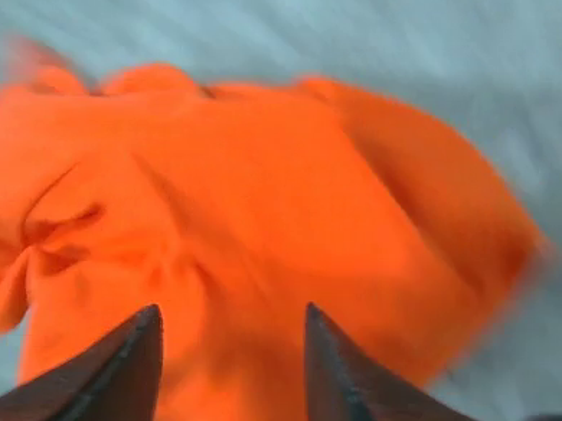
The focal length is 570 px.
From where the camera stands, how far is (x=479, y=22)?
0.359 meters

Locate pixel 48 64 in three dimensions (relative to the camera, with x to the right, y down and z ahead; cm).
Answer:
(-19.3, -12.1, 46.7)

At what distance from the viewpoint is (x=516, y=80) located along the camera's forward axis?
0.347 m

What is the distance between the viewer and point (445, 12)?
0.367 metres

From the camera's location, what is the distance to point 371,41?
380mm

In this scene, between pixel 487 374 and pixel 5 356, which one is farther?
pixel 5 356

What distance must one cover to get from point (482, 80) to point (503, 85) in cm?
1.3

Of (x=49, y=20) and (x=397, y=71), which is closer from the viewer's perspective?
(x=397, y=71)

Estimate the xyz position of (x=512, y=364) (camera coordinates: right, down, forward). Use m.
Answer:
(0.131, 0.087, 0.322)

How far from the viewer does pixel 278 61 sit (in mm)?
399

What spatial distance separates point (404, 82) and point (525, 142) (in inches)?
3.21

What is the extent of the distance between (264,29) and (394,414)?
0.363 m

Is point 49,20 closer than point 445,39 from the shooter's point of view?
No

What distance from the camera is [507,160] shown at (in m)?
0.341

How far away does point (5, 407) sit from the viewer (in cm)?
8.0

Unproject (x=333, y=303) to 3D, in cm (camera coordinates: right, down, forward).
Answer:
(2.7, 4.9, 29.4)

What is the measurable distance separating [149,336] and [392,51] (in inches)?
11.60

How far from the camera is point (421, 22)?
1.218 feet

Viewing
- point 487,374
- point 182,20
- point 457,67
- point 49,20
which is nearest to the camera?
point 487,374

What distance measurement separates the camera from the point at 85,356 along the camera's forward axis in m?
0.102

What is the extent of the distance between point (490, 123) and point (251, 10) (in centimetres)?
18.3

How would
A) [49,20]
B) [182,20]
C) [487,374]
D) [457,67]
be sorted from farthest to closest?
[49,20] > [182,20] > [457,67] > [487,374]

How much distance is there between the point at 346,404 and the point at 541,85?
0.311 meters
